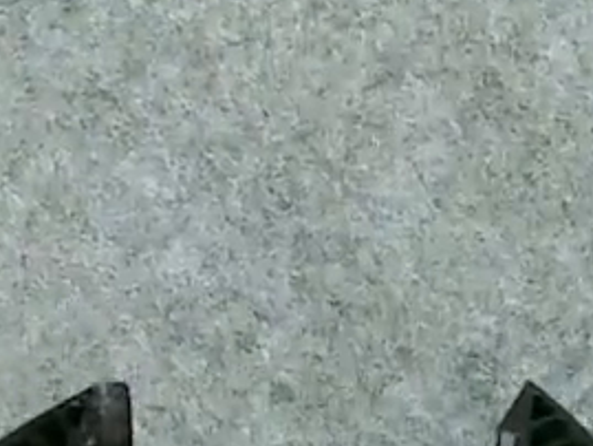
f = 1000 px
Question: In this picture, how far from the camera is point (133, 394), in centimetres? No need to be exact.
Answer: Point (133, 394) sits about 18 centimetres away.

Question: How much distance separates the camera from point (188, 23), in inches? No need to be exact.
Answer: It's about 8 inches away.

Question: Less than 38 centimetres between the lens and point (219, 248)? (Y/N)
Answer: Y.

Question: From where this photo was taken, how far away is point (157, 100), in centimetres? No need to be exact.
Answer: Estimated at 19 centimetres.

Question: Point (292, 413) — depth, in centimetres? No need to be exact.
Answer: 17 centimetres.

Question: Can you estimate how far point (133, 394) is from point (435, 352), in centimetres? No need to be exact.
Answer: Close to 5 centimetres.

